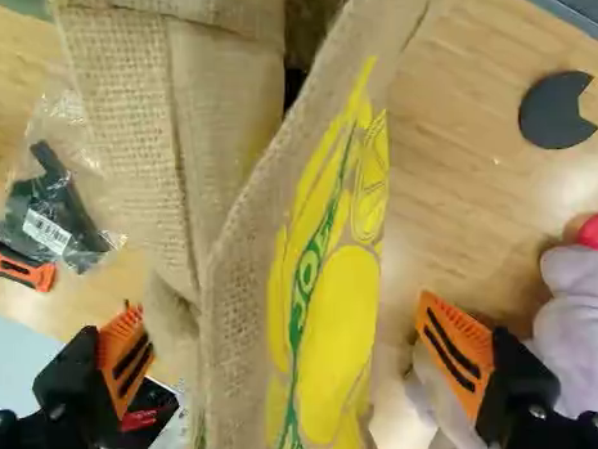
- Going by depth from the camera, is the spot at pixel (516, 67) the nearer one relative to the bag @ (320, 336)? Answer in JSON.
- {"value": false}
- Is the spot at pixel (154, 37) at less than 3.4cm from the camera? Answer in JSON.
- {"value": false}
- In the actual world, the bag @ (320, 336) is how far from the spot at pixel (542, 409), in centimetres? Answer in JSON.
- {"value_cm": 15.6}
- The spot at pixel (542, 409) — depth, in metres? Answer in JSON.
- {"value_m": 0.106}
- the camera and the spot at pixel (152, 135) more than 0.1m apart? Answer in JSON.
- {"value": false}
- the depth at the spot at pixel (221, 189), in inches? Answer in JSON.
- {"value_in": 3.6}
